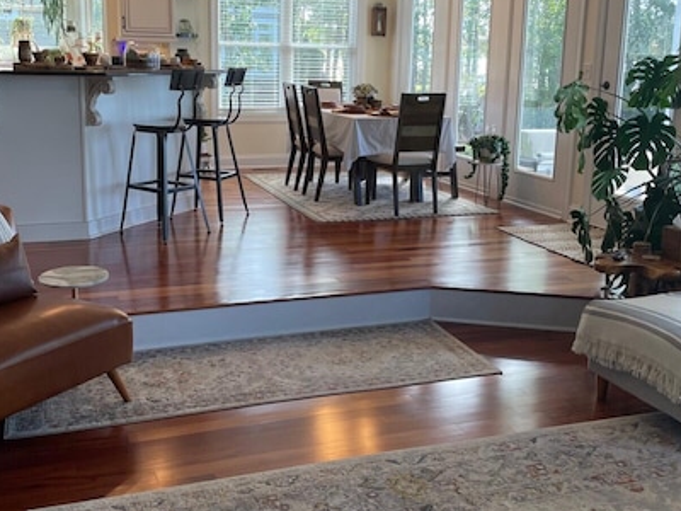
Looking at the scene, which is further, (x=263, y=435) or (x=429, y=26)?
(x=429, y=26)

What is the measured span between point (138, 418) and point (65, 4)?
5962mm

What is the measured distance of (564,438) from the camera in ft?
10.1

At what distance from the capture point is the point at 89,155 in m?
5.17

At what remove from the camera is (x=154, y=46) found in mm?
7624

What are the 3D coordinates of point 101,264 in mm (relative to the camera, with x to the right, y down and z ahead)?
(-1455, 55, 4634)

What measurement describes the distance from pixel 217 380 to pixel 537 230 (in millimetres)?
3170

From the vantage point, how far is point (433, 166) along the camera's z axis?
6.24 meters

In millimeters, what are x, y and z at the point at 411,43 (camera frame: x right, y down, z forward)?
(787, -2365, 8448)

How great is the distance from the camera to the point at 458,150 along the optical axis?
6986mm

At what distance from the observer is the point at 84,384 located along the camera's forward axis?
128 inches

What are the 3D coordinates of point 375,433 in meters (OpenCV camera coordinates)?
(0.14, 0.70, 3.08)

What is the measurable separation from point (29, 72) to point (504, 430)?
3.57 m

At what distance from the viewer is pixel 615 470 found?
9.32 ft

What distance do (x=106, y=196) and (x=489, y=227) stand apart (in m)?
2.85

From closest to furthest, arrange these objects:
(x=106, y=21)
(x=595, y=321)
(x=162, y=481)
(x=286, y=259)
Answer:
(x=162, y=481) < (x=595, y=321) < (x=286, y=259) < (x=106, y=21)

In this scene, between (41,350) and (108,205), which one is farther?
(108,205)

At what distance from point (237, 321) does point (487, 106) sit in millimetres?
4081

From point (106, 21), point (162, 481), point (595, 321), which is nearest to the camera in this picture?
point (162, 481)

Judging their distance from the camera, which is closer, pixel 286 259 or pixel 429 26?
pixel 286 259

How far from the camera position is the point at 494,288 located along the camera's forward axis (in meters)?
4.35

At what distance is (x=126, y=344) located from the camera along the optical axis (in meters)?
3.15

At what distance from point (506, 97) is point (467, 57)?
82cm
